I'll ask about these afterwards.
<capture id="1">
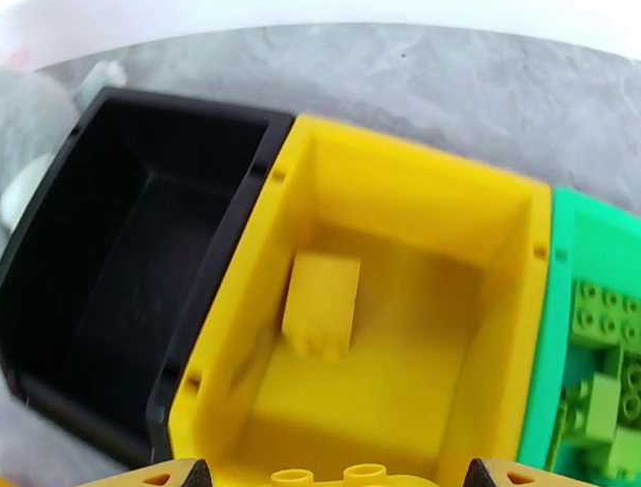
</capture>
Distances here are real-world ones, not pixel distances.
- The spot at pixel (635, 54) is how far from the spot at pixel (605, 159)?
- 17.0cm.
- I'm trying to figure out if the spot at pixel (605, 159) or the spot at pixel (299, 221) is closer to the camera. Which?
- The spot at pixel (299, 221).
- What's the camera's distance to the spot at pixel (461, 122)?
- 28.8cm.
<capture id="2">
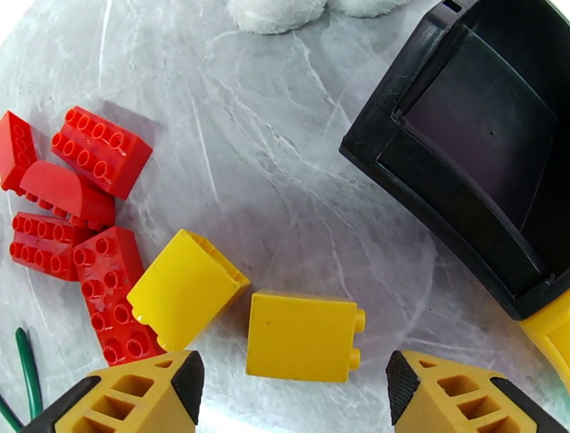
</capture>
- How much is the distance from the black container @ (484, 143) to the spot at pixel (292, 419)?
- 18.5cm.
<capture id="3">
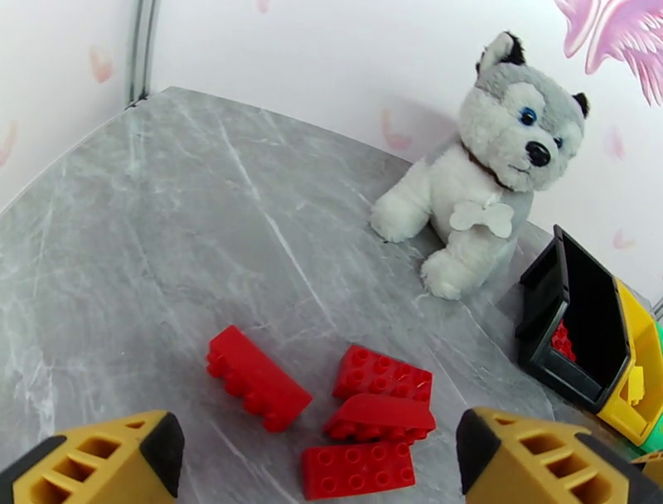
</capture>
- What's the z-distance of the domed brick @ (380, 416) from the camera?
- 18.2cm.
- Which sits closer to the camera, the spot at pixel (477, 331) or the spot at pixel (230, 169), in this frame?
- The spot at pixel (477, 331).
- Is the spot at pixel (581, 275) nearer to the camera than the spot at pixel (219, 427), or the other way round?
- The spot at pixel (219, 427).
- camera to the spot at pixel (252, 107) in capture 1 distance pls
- 19.8cm.
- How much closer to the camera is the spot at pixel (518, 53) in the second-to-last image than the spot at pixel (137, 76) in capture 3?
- 28.5cm.
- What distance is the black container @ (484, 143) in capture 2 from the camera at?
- 14.5cm.
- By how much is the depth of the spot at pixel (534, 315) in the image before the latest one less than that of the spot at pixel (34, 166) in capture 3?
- 21.2cm.
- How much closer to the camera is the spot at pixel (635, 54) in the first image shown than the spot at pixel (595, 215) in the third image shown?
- 12.6cm.
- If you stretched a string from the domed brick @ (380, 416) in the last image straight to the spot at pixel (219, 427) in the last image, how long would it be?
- 9.5cm.
